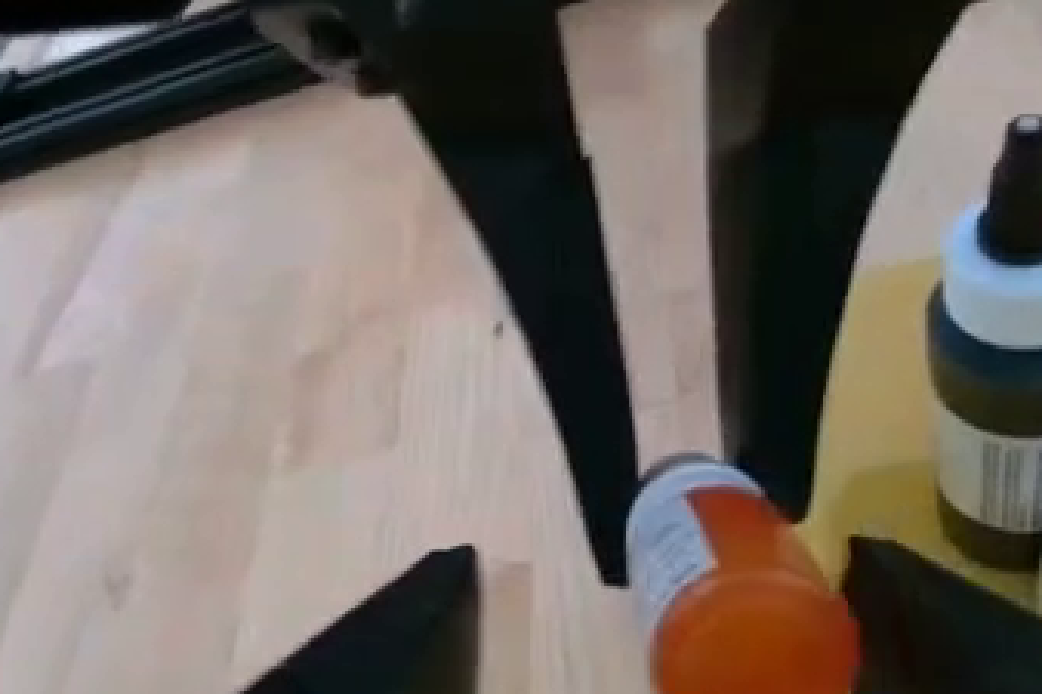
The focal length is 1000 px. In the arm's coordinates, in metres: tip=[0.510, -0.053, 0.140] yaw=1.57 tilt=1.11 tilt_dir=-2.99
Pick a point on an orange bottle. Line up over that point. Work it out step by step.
Orange bottle: at (747, 618)
Going straight down, the gripper lands at: (652, 566)
Error right in the picture ≈ 0.010 m
Error up in the picture ≈ -0.014 m
Picture right, in the arm's axes = (cos(yaw), sin(yaw)) = (cos(1.57), sin(1.57)) = (0.001, 1.000)
Picture up, in the arm's axes = (-sin(yaw), cos(yaw)) = (-1.000, 0.001)
Move = error right × picture right + error up × picture up = 0.010 × (0.001, 1.000) + (-0.014) × (-1.000, 0.001) = (0.014, 0.010) m
Goal = tip + move = (0.510, -0.053) + (0.014, 0.010) = (0.524, -0.043) m
Distance to move = √(0.014² + 0.010²) = 0.017 m
Lined up before moving (within 0.02 m)? 0.017 < 0.02, so yes
